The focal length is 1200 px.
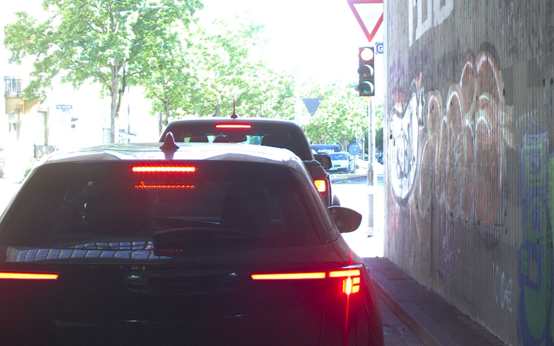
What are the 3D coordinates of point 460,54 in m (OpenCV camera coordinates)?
(1.67, -1.07, 10.87)

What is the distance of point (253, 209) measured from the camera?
4700mm

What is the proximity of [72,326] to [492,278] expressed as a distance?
5.65 m

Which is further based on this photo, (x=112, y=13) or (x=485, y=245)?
(x=112, y=13)

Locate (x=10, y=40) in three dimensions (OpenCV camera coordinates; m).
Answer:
(-13.59, -6.69, 60.96)

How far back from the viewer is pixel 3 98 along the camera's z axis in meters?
60.5

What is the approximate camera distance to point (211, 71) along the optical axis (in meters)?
62.2

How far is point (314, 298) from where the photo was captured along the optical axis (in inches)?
168

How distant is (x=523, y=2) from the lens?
27.3 feet

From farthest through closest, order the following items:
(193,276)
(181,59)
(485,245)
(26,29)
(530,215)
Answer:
1. (181,59)
2. (26,29)
3. (485,245)
4. (530,215)
5. (193,276)

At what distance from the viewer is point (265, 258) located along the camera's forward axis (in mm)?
4458

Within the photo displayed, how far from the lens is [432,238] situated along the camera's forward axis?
1251cm

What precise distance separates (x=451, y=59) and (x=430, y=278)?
254 cm

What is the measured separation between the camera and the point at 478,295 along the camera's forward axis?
9995 mm

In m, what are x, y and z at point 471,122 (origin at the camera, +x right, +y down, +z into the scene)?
(1.68, -0.43, 10.34)

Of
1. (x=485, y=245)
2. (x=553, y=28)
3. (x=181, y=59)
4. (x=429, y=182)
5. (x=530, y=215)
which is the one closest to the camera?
(x=553, y=28)

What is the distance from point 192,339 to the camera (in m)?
4.30

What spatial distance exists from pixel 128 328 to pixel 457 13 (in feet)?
24.0

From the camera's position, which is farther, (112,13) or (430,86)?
(112,13)

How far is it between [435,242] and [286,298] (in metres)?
8.16

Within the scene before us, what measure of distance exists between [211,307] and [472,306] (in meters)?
6.36

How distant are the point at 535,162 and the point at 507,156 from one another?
2.98ft

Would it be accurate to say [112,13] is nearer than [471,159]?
No
